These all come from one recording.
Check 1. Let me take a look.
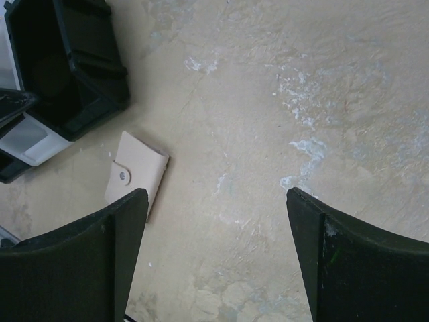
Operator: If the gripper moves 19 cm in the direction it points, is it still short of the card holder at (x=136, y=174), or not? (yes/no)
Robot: no
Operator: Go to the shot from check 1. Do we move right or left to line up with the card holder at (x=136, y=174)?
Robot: left
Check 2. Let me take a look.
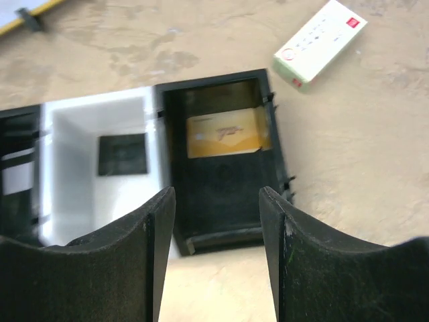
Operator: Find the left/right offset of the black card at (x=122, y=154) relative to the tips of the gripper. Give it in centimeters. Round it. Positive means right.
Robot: -12
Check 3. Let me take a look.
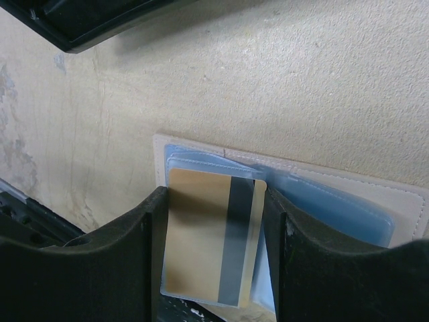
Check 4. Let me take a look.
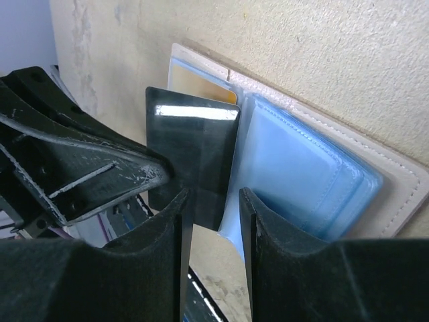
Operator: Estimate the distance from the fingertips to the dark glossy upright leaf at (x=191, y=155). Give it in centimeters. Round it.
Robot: 3
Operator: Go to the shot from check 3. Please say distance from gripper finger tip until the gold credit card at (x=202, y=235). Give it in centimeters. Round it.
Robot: 3
